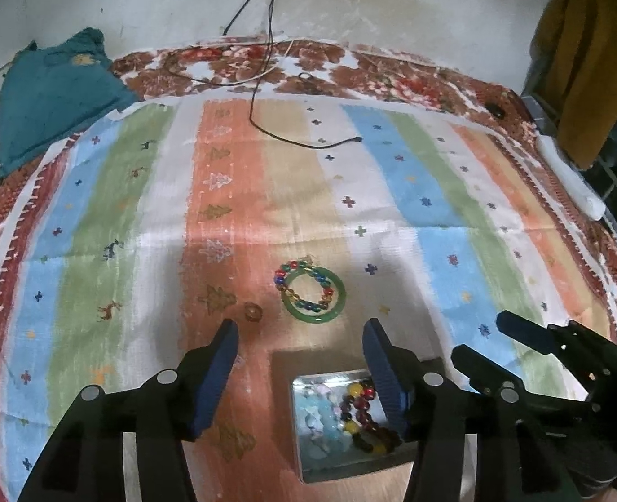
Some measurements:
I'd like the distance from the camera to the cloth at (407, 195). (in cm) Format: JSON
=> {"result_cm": 43.3}
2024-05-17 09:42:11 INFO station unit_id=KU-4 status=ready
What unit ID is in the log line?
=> The unit ID is KU-4.
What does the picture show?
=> Black gripper fingers are over a striped, patterned cloth with a green ring, a beaded bracelet, a small brown round object and a metallic container of beads on it, and dark cables lie toward the back.
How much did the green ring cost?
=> I can't tell its price from a photo.
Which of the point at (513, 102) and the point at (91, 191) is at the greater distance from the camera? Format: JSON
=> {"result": "point at (513, 102)"}
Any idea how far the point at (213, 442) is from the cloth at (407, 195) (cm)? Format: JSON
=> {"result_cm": 43.5}
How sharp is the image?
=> Slightly soft and grainy
